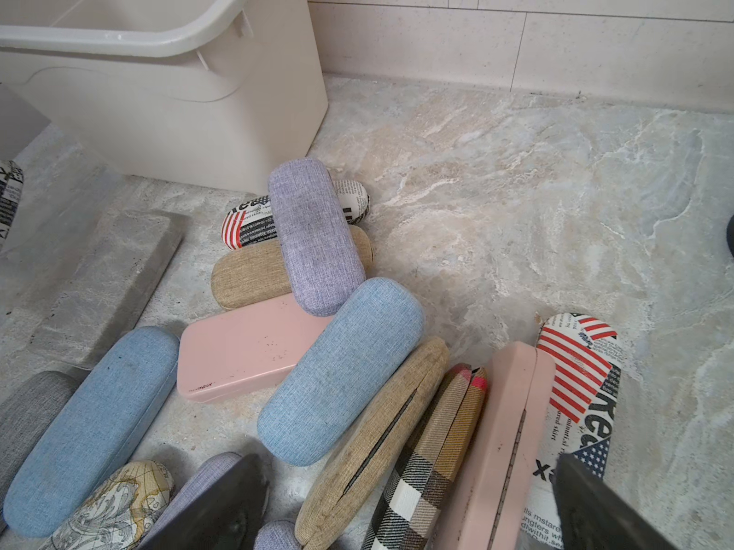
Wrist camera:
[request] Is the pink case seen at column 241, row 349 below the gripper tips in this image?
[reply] no
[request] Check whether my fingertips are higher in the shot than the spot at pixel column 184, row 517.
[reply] yes
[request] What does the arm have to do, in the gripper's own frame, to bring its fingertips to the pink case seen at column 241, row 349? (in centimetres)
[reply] left by 14.6 centimeters, down by 7.9 centimeters, forward by 16.1 centimeters
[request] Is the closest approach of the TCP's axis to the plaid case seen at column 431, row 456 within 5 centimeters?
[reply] no
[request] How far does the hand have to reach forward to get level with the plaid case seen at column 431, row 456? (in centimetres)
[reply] 7.1 centimeters
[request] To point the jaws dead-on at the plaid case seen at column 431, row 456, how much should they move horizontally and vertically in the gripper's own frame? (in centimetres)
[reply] right by 1.7 centimeters, down by 8.9 centimeters
